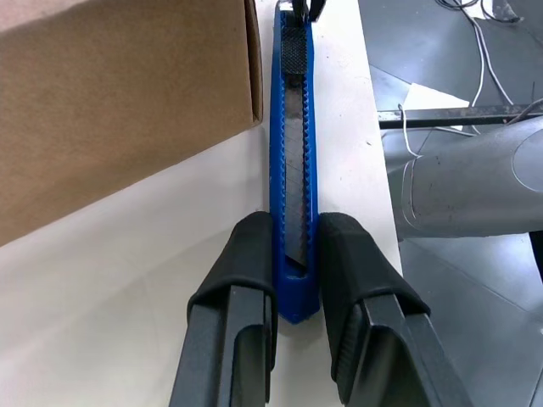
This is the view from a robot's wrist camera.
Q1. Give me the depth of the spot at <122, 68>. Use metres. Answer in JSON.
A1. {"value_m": 0.069}

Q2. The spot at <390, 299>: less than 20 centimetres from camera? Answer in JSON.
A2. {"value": true}

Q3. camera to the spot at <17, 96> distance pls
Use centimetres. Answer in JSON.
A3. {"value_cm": 6.2}

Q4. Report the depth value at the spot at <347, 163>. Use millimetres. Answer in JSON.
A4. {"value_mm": 118}

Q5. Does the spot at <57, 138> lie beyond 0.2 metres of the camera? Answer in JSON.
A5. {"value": false}

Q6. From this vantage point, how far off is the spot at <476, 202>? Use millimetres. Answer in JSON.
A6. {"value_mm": 280}

